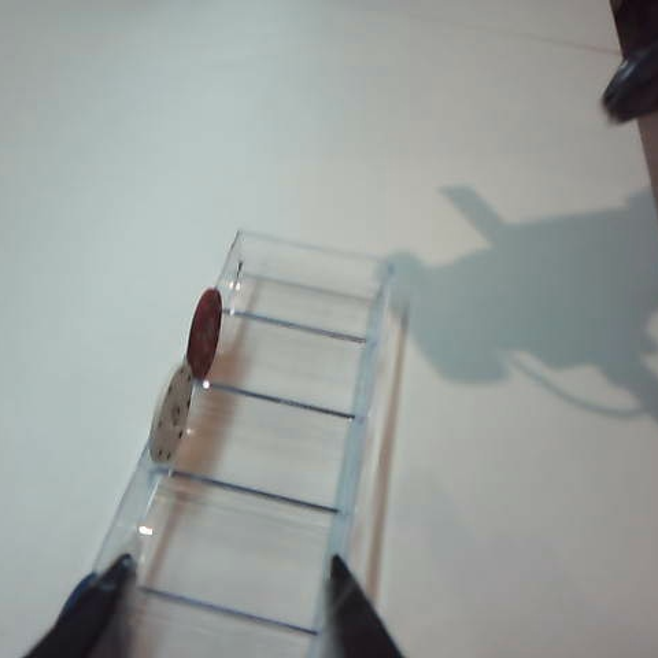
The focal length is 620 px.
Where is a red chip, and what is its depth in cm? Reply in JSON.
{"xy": [206, 318], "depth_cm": 24.7}
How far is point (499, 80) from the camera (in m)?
0.463
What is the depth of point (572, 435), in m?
0.261
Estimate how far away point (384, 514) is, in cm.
23.1
